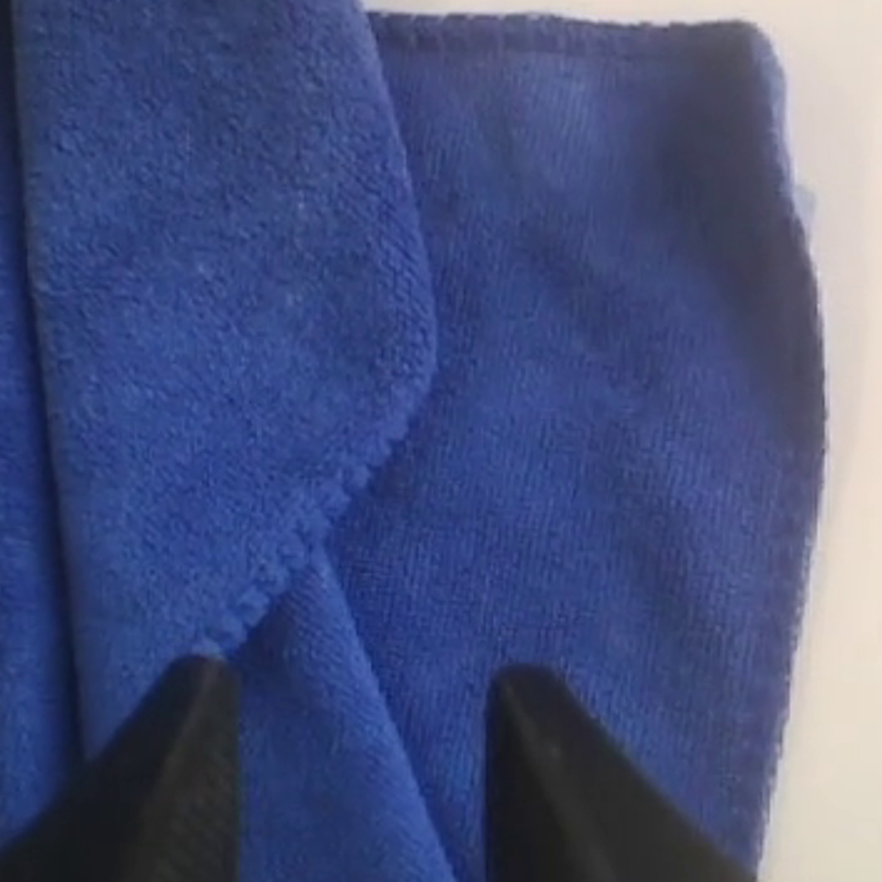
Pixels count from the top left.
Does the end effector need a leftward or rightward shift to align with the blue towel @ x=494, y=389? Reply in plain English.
Right, judging by the image.
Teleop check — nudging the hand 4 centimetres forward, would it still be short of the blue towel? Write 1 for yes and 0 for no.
1
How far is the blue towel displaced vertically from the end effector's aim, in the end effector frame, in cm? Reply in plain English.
Jog 1.2 centimetres up.
